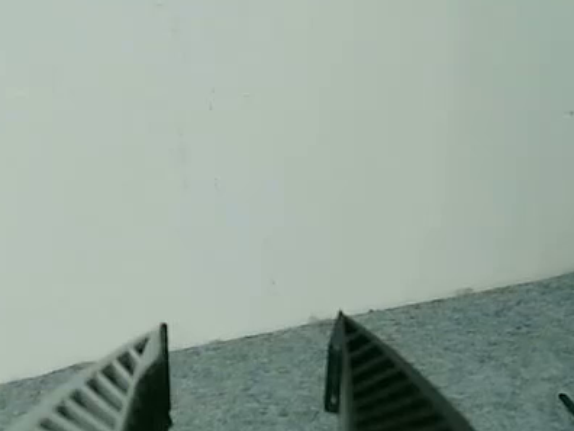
distance from camera to pixel (x=271, y=73): 18 inches
distance camera to pixel (x=231, y=356): 19 inches
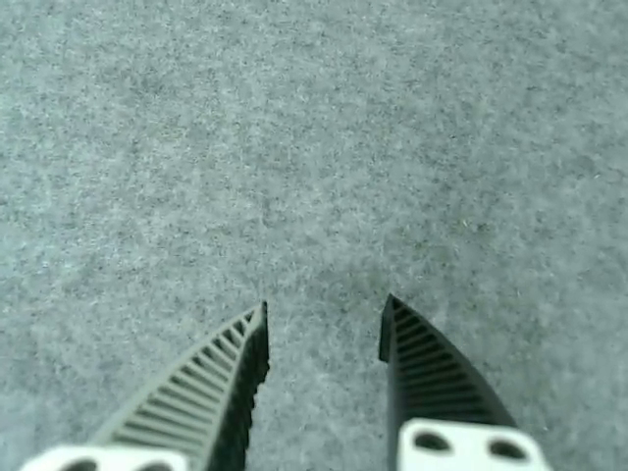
distance from camera to pixel (x=67, y=258): 8 inches
distance camera to pixel (x=490, y=375): 8 inches
